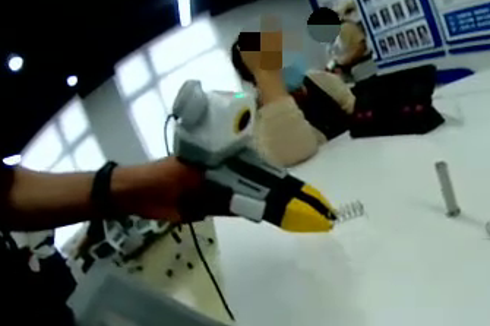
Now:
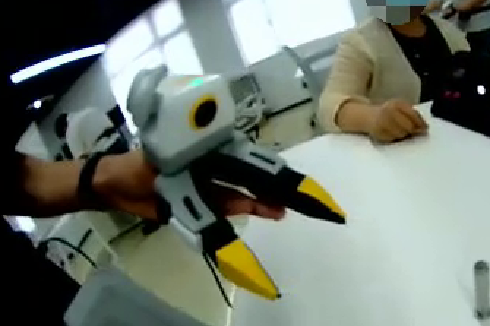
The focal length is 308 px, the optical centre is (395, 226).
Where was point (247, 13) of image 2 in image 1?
[146, 110]
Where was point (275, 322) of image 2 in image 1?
[282, 291]
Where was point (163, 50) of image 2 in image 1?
[73, 157]
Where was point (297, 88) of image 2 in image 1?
hidden
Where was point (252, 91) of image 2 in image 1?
hidden
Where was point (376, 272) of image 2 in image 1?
[357, 227]
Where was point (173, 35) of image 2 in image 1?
[80, 141]
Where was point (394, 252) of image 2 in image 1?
[365, 212]
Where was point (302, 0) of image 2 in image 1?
hidden
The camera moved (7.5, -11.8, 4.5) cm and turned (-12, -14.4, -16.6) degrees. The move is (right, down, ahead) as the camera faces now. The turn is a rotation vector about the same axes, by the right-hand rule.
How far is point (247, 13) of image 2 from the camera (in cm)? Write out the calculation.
In image 1: (146, 110)
Lens distortion: too large to triangulate
Depth by eye ≈ 305.8 cm
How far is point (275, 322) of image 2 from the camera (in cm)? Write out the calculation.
In image 1: (282, 291)
Lens distortion: too large to triangulate
Depth by eye ≈ 28.0 cm
